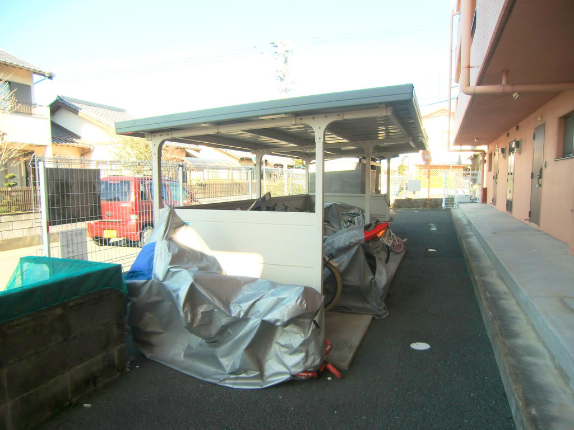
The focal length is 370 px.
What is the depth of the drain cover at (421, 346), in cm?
329.5
